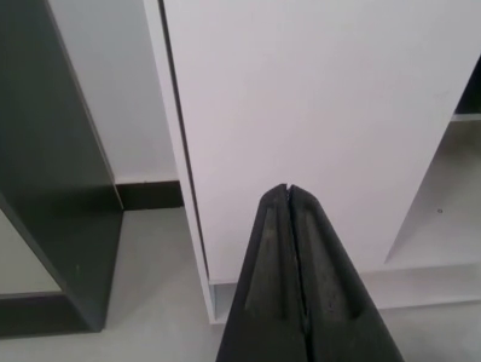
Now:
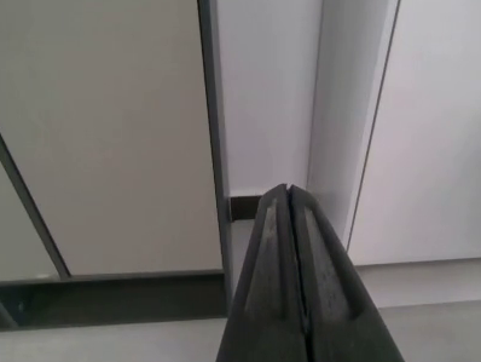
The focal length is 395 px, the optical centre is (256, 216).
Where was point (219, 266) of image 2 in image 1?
[55, 288]
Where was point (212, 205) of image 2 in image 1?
[10, 228]
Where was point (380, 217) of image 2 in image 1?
[234, 236]
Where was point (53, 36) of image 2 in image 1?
out of view
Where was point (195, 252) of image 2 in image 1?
[16, 275]
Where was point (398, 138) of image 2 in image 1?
[226, 150]
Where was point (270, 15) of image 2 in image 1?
out of view
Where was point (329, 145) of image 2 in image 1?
hidden
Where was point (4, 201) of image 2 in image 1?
out of view
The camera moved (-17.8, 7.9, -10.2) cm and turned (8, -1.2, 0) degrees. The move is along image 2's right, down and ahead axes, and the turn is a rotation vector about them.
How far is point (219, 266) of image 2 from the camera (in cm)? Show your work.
Match in image 1: (55, 288)
Lens distortion: small
With the camera's turn undone = (55, 288) rotated by (-8, 1.2, 0) degrees = (58, 346)
Disparity in x = 58 - 219 = -161 px
Pixels from centre = 58 - 256 = -198 px
Depth = (focal length × move right - pixels from centre × move ahead) / disparity = (395 × (-17.8) - (-198) × (-10.2)) / (-161) = (-7031 - 2019.6) / (-161) = -9050.6 / (-161) = 56.2 cm
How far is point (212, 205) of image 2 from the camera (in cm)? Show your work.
Match in image 1: (10, 228)
Lens distortion: small
With the camera's turn undone = (10, 228) rotated by (-8, 1.2, 0) degrees = (18, 283)
Disparity in x = 18 - 212 = -194 px
Pixels from centre = 18 - 256 = -238 px
Depth = (focal length × move right - pixels from centre × move ahead) / disparity = (395 × (-17.8) - (-238) × (-10.2)) / (-194) = (-7031 - 2427.6) / (-194) = -9458.6 / (-194) = 48.8 cm
